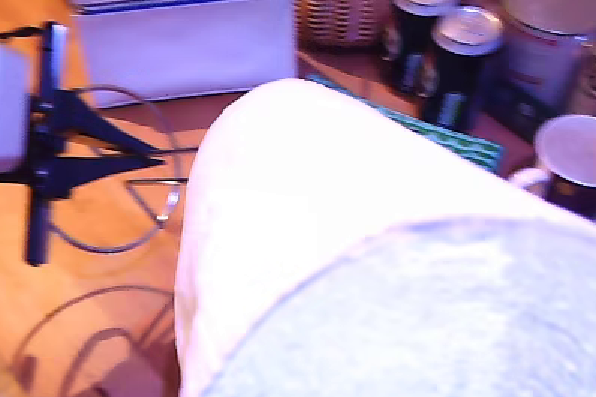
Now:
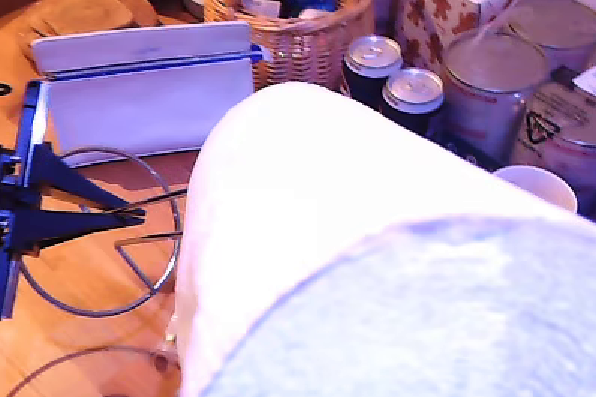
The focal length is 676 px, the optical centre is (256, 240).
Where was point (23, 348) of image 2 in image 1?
[46, 287]
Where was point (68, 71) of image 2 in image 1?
[99, 4]
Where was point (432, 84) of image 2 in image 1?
[487, 24]
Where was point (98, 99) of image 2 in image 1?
[130, 36]
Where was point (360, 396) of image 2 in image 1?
moved
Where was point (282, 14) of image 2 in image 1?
out of view
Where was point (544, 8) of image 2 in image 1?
out of view
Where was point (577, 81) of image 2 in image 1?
out of view
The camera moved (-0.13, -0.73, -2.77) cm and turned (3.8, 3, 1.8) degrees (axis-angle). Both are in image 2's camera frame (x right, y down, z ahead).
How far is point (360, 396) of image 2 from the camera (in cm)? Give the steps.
Same point in image 1: it moved, so can't triangulate
Depth ≈ 9.5 cm
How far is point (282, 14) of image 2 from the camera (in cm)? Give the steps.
Same point in image 1: out of view, so can't triangulate
Depth ≈ 83.7 cm
